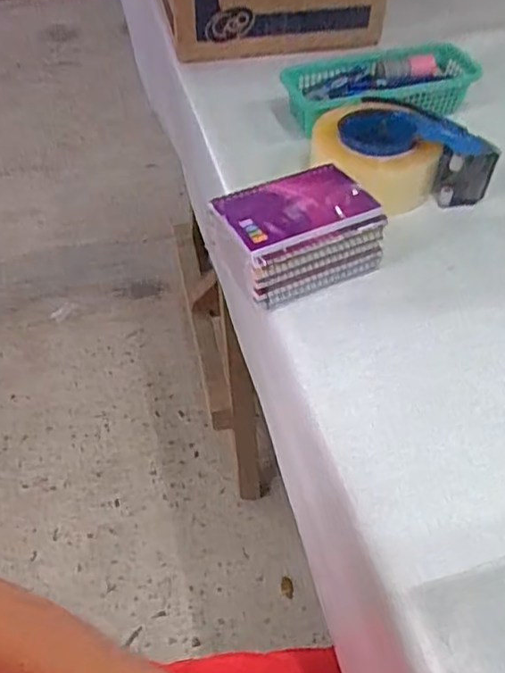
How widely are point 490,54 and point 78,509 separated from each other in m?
1.024

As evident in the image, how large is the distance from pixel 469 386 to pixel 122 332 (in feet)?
3.654

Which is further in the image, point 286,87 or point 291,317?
point 286,87

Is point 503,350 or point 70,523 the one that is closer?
point 503,350

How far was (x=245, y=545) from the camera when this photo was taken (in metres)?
1.196

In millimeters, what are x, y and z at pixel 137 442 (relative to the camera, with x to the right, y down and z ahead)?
(-247, 228, 1325)

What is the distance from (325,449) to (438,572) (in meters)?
0.114

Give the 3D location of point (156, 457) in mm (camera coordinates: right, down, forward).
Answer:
(-203, 257, 1305)

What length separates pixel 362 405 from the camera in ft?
1.572

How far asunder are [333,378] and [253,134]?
0.473m

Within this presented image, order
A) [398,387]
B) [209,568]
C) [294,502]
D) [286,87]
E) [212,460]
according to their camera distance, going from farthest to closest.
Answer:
1. [212,460]
2. [209,568]
3. [286,87]
4. [398,387]
5. [294,502]

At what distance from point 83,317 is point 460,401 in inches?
48.85

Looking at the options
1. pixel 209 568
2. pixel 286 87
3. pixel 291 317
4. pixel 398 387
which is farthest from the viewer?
pixel 209 568

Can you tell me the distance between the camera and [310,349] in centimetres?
51.4

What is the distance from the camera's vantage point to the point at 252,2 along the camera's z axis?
2.380ft

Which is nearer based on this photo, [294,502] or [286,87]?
[294,502]

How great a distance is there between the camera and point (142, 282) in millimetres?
1606

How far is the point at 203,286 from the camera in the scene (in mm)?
1298

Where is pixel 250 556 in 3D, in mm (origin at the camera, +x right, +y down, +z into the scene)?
(-4, 426, 1182)

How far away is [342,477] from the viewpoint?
0.440 meters

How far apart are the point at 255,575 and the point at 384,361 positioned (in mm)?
790

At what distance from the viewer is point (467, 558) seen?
395 millimetres

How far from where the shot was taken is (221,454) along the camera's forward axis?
50.74 inches
